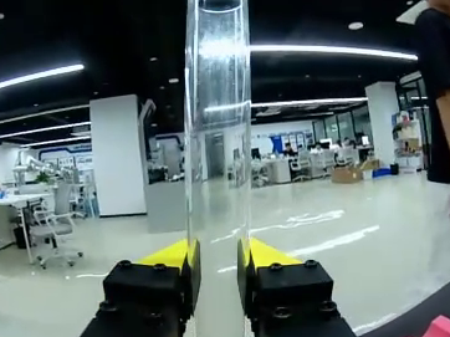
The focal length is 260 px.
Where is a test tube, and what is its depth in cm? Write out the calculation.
Position in the image: (219, 55)
Edge pixels: (188, 207), (249, 207)
Apparent size = 249 - 188 = 61 px
Physical size: about 2.1 cm
Distance from the camera = focal length * physical size / apparent size = 260 * 2.1 / 61 = 9.0 cm
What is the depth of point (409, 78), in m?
5.13
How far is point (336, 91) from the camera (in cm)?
527.9
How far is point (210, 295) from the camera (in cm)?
8.3
